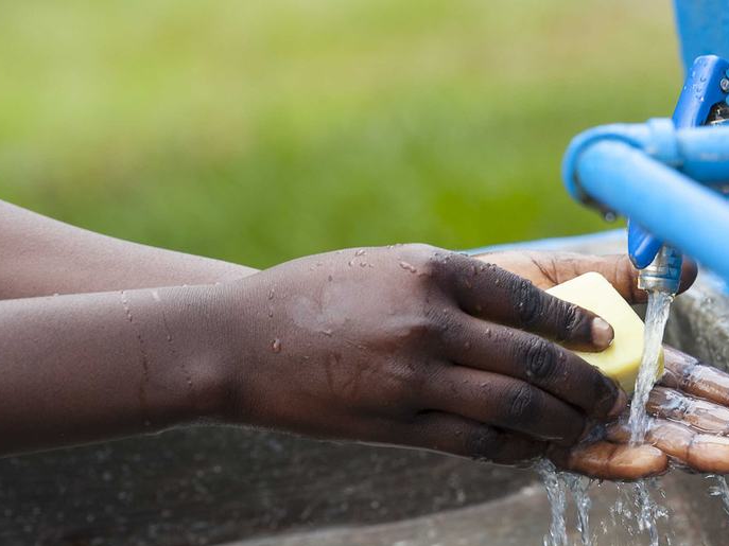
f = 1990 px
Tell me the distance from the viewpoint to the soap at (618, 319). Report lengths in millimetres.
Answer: 842 millimetres
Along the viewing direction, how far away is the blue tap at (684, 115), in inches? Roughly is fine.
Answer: 32 inches
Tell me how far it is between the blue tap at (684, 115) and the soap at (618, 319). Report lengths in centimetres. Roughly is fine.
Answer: 9 centimetres
